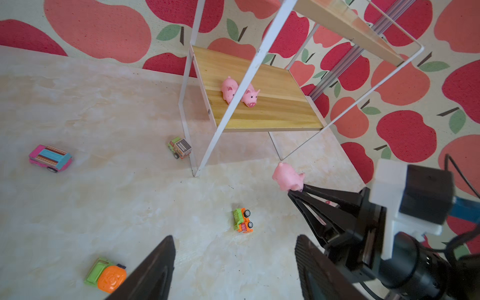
Query: In a horizontally flipped copy of this photo, which side of the pink-and-blue truck @ x=50, y=158 would the green-and-orange truck @ x=243, y=220 be on: left or right?
Result: left
Query: Would choosing the pink-and-blue truck @ x=50, y=158 be an error if the request was for whichever of the pink-and-blue truck @ x=50, y=158 and the green-and-orange truck @ x=243, y=220 is further left in the image?
Result: no
Query: To open up the sideways distance to the grey-roofed truck @ x=179, y=148, should the arm shift right or left as seen by the wrist camera?
Result: right
